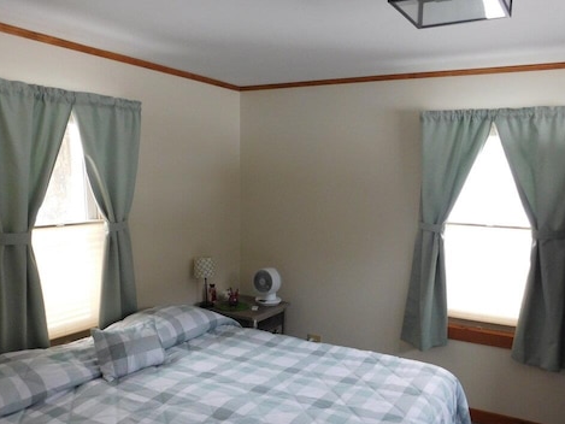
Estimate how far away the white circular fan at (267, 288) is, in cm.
387.9
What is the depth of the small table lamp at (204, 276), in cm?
372.7
